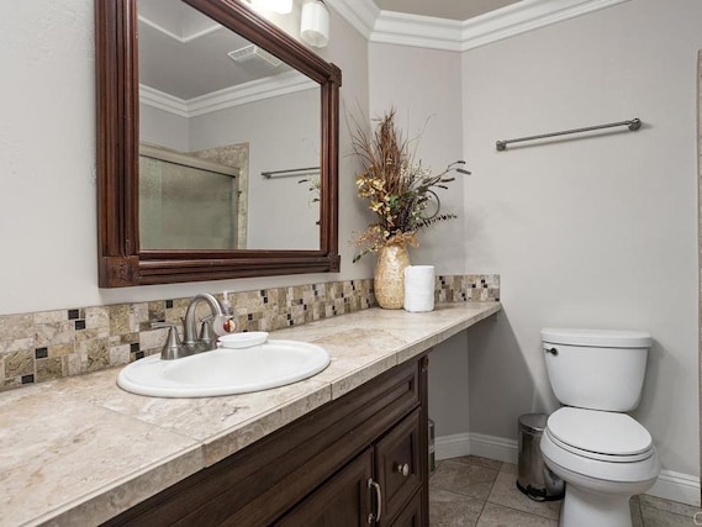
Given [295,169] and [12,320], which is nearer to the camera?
[12,320]

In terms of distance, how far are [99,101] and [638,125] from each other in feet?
6.90

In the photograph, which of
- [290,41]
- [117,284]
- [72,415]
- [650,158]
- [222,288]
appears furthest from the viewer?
[650,158]

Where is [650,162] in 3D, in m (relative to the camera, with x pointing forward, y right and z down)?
(1.78, 1.38, -0.47)

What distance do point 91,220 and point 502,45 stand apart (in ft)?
7.07

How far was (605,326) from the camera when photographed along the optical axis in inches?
73.5

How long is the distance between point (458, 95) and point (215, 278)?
5.77 ft

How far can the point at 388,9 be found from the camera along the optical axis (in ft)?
6.68

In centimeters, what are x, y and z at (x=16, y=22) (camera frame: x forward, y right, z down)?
(83, -69, -49)

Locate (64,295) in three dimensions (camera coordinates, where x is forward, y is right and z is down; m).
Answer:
(0.90, -0.64, 0.07)

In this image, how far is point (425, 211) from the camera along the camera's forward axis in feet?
7.12

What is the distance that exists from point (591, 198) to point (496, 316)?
29.9 inches

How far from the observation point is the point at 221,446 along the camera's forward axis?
0.56 meters

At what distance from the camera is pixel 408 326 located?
1.42 meters

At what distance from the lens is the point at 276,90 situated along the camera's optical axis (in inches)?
58.6

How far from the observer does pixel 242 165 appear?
1350mm

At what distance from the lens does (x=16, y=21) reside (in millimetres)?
831

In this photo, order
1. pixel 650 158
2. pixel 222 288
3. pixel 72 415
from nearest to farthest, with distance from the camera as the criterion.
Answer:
pixel 72 415 → pixel 222 288 → pixel 650 158

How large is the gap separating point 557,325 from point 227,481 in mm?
1842

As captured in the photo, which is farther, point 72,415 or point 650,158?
point 650,158

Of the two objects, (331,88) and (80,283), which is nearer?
(80,283)

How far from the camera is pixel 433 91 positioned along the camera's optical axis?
2.18 meters

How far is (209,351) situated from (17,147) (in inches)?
23.7
